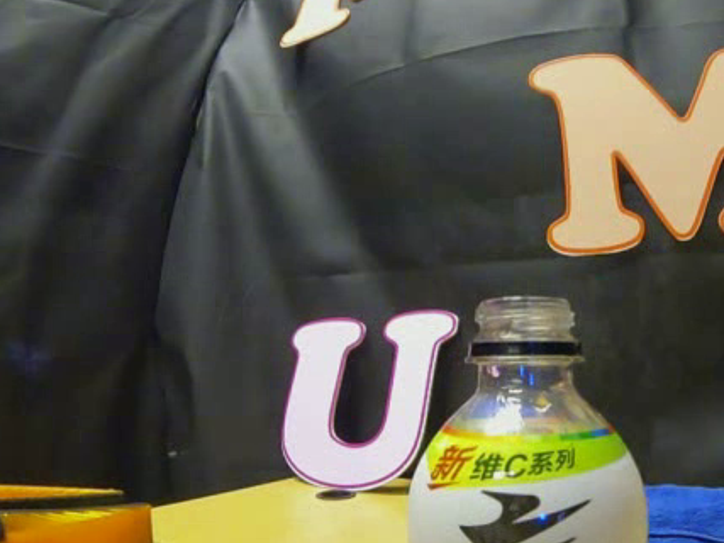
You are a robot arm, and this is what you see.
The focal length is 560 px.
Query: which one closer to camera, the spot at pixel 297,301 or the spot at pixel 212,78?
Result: The spot at pixel 297,301.
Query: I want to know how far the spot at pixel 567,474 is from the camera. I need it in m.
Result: 0.09 m.
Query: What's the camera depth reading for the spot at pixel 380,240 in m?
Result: 0.83 m.
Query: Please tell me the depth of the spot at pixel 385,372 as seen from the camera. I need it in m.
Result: 0.79 m.
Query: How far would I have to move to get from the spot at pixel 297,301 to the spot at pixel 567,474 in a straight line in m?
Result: 0.79 m.
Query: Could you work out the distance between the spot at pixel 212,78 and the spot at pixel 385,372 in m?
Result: 0.82 m.
